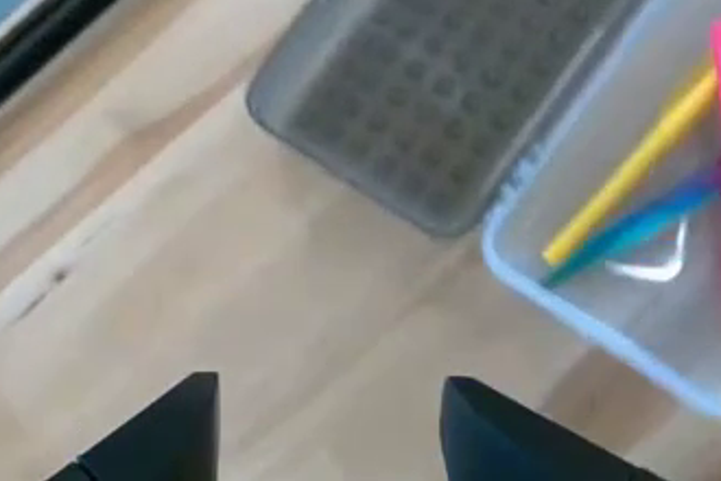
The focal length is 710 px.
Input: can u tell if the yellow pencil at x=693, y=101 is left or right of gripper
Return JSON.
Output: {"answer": "right"}
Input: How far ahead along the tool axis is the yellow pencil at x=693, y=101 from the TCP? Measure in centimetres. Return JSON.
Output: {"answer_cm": 23.3}
